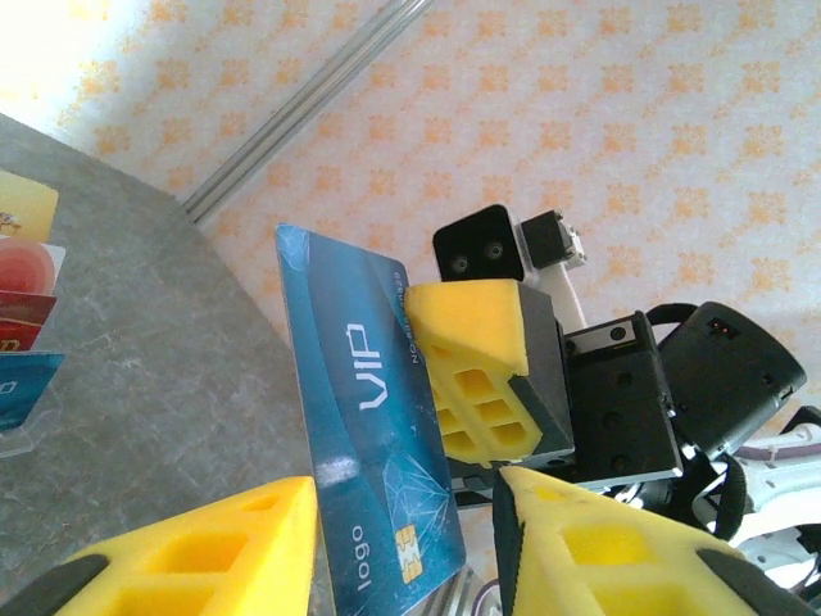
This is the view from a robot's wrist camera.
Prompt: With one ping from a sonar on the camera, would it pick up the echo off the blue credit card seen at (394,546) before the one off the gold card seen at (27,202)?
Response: Yes

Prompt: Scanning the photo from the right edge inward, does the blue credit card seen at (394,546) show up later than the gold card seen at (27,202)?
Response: No

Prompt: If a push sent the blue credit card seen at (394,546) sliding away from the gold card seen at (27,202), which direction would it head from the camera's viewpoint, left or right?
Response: Right

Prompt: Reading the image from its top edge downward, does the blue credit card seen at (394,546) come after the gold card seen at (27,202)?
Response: Yes

